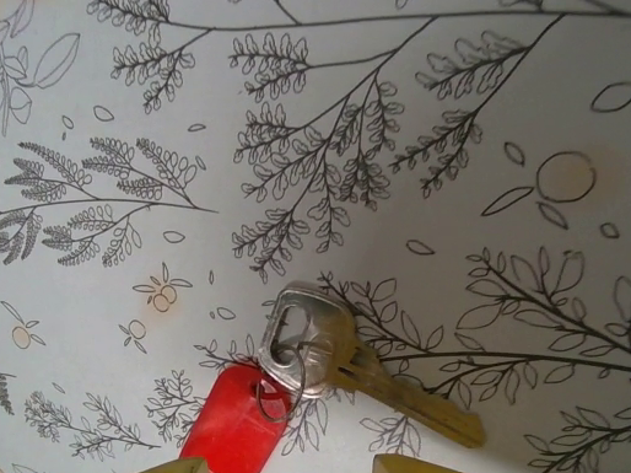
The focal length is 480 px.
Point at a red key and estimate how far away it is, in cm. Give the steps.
Location: (233, 436)
Endpoints: (197, 416), (267, 457)
Size in the image = √((267 - 197)² + (457 - 416)²) = 81 px
Physical size ≈ 2.1 cm
Distance = focal length · physical size / size in the image = 480 · 2.1 / 81 = 12.4 cm
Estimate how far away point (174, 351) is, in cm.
13.0
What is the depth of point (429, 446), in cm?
10.4
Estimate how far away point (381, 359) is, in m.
0.105
